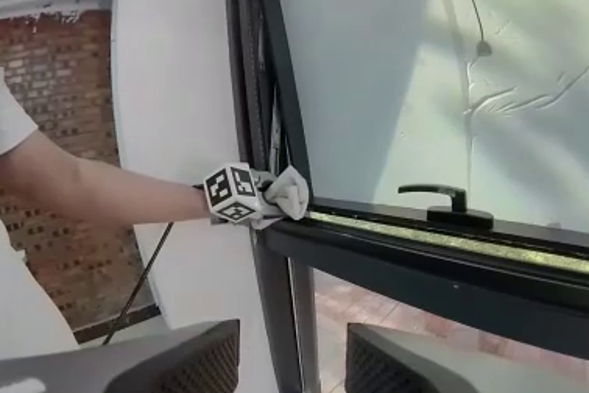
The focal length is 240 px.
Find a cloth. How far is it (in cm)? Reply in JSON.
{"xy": [285, 192], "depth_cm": 46.3}
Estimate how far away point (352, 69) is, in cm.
42.2
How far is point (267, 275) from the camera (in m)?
0.609
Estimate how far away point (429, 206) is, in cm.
39.1
